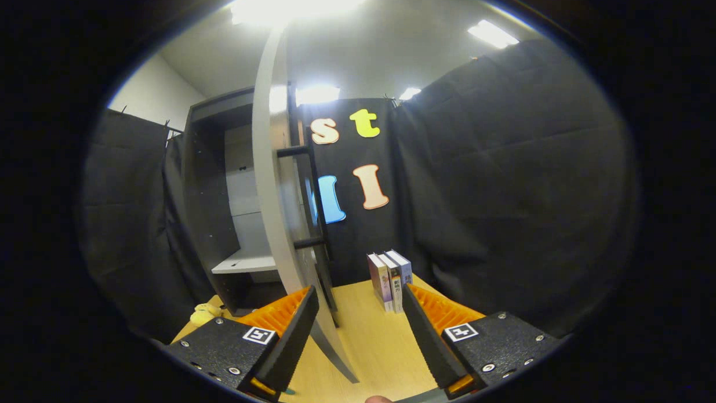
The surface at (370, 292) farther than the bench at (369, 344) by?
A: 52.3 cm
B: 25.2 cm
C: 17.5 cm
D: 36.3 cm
D
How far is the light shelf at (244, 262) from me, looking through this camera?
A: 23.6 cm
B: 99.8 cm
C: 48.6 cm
C
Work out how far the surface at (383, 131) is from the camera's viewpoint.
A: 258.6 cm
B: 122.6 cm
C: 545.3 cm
B
